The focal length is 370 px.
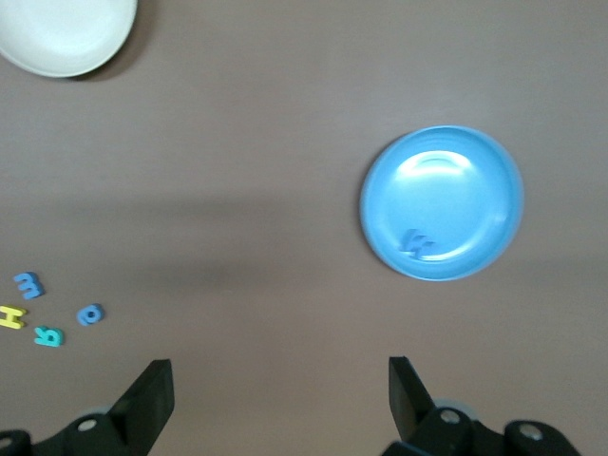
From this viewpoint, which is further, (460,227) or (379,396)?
(379,396)

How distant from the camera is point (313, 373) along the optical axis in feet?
1.758

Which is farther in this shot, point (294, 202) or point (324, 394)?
point (324, 394)

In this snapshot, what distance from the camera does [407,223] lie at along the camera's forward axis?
1.597 ft

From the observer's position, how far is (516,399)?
53.6 centimetres

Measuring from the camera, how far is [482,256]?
0.480 metres

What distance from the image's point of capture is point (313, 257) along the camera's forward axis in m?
0.504

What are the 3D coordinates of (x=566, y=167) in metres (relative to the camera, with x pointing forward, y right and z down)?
(0.477, 0.341, -0.081)

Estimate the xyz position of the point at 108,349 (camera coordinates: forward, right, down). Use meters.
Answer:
(0.535, -0.290, 0.176)

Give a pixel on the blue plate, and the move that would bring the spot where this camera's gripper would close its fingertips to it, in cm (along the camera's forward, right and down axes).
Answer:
(443,204), offset (31.8, 19.1, -9.2)

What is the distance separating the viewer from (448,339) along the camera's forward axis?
522 mm

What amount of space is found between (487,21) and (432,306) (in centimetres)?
37.3

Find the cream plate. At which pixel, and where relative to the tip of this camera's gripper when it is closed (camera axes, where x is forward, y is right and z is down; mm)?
(67,33), offset (293, -288, -305)

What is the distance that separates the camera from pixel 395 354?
0.527m

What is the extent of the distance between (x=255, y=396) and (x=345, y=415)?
0.452ft

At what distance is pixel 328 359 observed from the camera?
1.743ft

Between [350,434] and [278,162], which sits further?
[350,434]

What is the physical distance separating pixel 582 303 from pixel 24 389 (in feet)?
2.705

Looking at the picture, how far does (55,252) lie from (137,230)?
123mm
